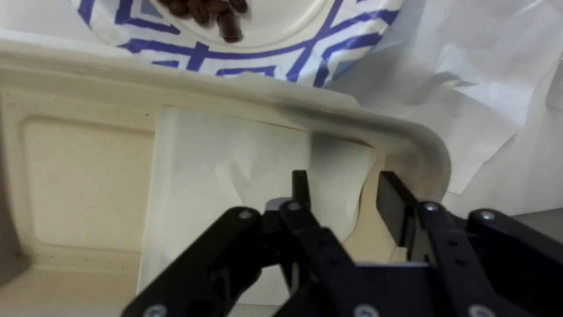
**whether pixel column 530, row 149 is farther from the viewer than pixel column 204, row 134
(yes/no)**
yes

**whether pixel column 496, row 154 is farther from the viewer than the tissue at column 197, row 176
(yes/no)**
yes

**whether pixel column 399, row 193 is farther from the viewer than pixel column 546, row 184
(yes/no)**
no

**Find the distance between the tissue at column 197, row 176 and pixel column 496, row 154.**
about 19.2 centimetres

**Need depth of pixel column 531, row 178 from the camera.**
about 22.6 centimetres

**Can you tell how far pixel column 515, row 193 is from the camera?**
about 22.8 centimetres

